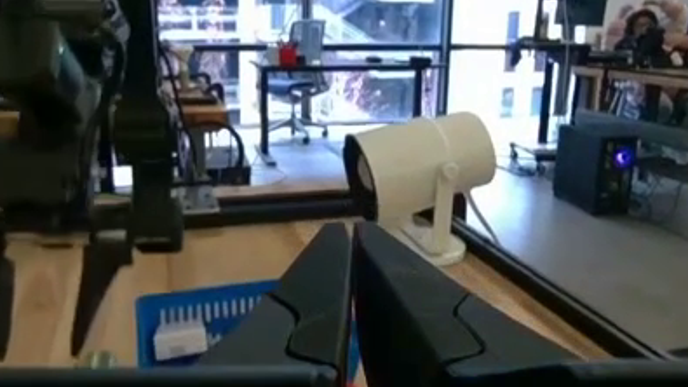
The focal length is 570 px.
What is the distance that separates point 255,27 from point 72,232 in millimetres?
4078

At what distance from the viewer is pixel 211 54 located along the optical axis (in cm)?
417.1

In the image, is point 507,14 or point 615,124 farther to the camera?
point 507,14

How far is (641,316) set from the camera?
7.474 feet

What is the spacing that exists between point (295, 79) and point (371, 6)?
0.865 metres

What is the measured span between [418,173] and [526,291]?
0.162 meters

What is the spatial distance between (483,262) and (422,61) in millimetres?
4014

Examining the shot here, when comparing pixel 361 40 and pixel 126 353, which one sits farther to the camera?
pixel 361 40

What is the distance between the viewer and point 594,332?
0.517 metres

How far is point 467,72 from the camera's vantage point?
472.2 cm

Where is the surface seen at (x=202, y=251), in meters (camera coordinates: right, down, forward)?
(-0.168, 0.068, 0.669)

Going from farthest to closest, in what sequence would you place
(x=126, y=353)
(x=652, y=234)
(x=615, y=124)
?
(x=615, y=124), (x=652, y=234), (x=126, y=353)

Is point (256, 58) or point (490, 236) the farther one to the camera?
point (256, 58)

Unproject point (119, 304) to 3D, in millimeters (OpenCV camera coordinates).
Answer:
(-217, 106, 541)

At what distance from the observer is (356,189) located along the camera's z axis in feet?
2.202

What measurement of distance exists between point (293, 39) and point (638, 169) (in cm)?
248.3

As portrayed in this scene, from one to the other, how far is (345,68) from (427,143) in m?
3.804

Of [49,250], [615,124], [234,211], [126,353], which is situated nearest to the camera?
[126,353]

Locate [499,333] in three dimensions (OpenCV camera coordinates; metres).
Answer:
(0.018, 0.016, 0.067)

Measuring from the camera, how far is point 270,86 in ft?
13.874

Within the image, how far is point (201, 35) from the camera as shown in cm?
412.6

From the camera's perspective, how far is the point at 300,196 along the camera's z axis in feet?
2.713

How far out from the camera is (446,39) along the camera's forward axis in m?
4.584
